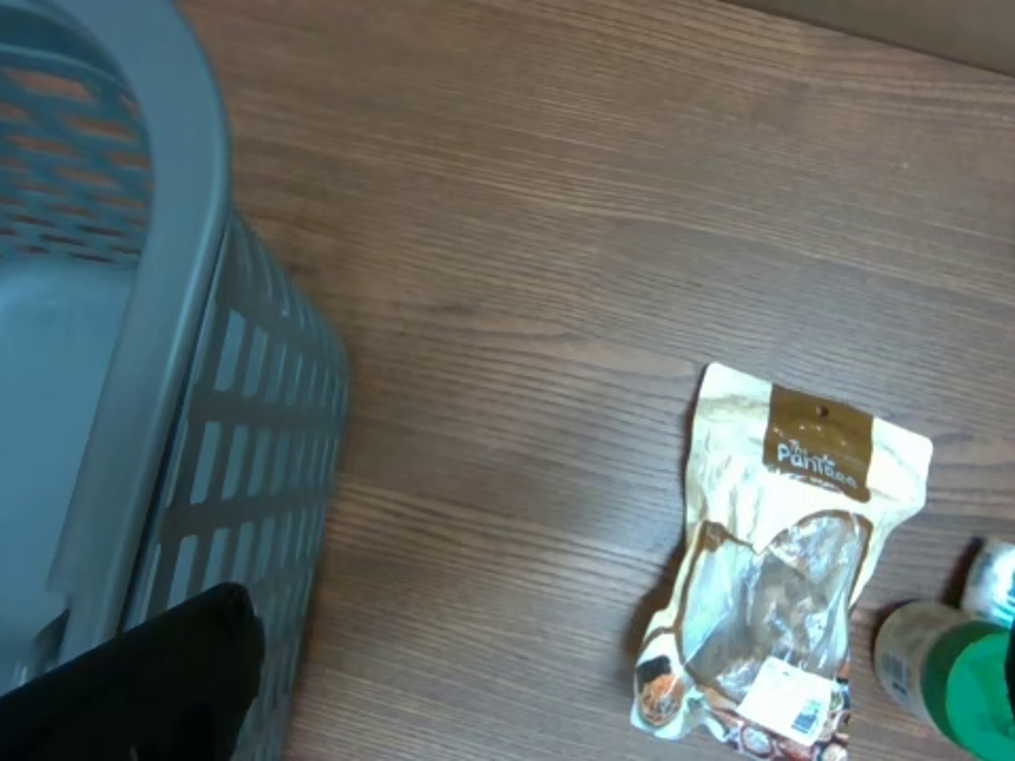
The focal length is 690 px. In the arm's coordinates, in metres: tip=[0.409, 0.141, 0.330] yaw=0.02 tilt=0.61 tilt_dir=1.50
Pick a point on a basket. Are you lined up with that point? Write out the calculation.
Basket: pixel (66, 337)
Spot straight below the gripper: (563, 516)
Gap right in the picture ≈ -0.298 m
Gap up in the picture ≈ 0.104 m
Picture right, in the arm's axes = (cos(yaw), sin(yaw)) = (cos(0.02), sin(0.02)) = (1.000, 0.020)
Picture up, in the arm's axes = (-sin(yaw), cos(yaw)) = (-0.020, 1.000)
Move = gap right × picture right + gap up × picture up = -0.298 × (1.000, 0.020) + 0.104 × (-0.020, 1.000) = (-0.300, 0.098) m
Target = tip + move = (0.409, 0.141) + (-0.300, 0.098) = (0.109, 0.239) m
Length of the move = √((-0.300)² + 0.098²) = 0.316 m
Lined up (within 0.02 m)? 0.316 ≥ 0.02, so no
